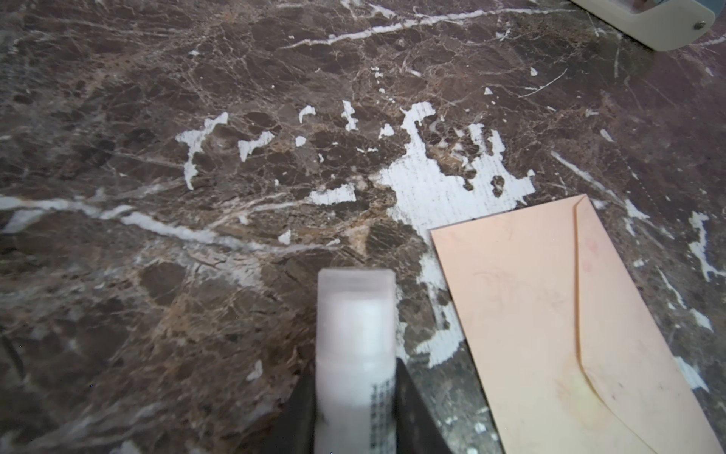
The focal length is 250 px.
<question>Please tell me the depth of the envelope at (530,314) as seen from the camera. Answer in m.</question>
<answer>around 0.127 m</answer>
<question>Tell me the distance between the camera and the tabletop at (157,98). Answer in m.</question>
<answer>around 0.130 m</answer>
<question>Camera distance of the spot at pixel (447,360)? Answer in m.</question>
<answer>around 0.114 m</answer>
<question>What is the distance between the camera and the spot at pixel (424,214)? Answer in m.</question>
<answer>around 0.136 m</answer>
<question>Please identify which of the spot at pixel (159,360) and the spot at pixel (369,106) is nearest the camera.</question>
<answer>the spot at pixel (159,360)</answer>
<question>camera to the spot at pixel (595,235) distance pls
Answer in m.</question>
<answer>around 0.150 m</answer>
